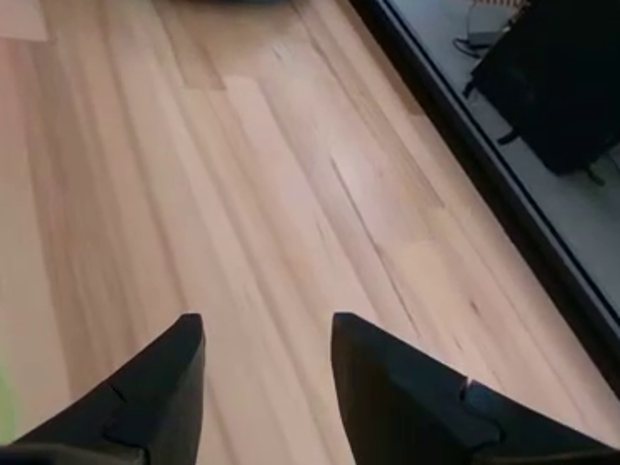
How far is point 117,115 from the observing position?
0.258 m

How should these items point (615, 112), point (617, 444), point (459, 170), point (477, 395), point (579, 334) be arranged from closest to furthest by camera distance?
point (477, 395) < point (617, 444) < point (579, 334) < point (459, 170) < point (615, 112)

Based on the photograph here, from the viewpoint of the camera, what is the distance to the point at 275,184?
28.4 centimetres

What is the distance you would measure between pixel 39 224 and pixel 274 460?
0.129 metres

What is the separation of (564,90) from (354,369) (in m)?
2.294

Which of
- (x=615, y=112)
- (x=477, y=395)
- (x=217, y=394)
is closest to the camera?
(x=477, y=395)

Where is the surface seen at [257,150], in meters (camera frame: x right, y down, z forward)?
(-0.029, -0.044, 0.292)

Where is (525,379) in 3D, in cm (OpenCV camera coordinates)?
(10.7, 7.4, 29.1)

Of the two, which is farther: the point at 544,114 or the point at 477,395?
the point at 544,114

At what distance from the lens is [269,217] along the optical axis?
26.8 centimetres

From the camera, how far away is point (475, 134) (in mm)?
377

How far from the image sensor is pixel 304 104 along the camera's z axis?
0.339 meters

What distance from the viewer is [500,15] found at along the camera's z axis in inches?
120.98

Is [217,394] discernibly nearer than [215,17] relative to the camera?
Yes

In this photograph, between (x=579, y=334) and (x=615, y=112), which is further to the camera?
(x=615, y=112)

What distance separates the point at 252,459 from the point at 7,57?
216 mm

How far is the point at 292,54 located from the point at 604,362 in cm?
26.1

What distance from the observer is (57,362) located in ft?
0.580

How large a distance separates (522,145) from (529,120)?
0.103m

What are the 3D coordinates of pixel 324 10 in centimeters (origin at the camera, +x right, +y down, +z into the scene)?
(0.9, -17.1, 42.4)

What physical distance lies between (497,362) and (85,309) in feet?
0.670

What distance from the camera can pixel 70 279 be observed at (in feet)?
0.646

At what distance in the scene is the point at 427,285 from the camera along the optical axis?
295 mm
